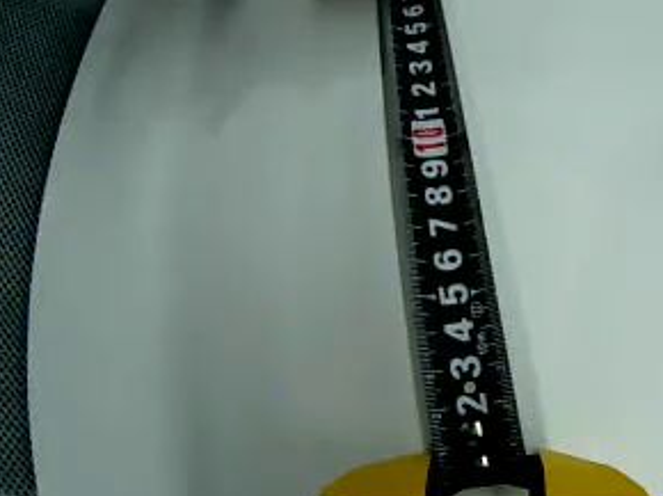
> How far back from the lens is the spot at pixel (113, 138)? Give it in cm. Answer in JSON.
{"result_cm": 21.4}
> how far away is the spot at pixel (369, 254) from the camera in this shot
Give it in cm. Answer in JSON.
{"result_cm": 15.2}
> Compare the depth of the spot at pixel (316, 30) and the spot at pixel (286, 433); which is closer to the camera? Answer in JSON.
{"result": "spot at pixel (286, 433)"}
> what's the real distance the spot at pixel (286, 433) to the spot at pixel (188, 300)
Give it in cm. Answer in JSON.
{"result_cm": 5.8}
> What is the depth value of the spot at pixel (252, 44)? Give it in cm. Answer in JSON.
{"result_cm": 19.9}
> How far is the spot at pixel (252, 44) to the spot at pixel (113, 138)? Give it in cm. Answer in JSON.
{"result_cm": 8.0}
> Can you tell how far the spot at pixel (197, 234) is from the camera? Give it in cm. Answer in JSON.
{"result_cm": 17.7}
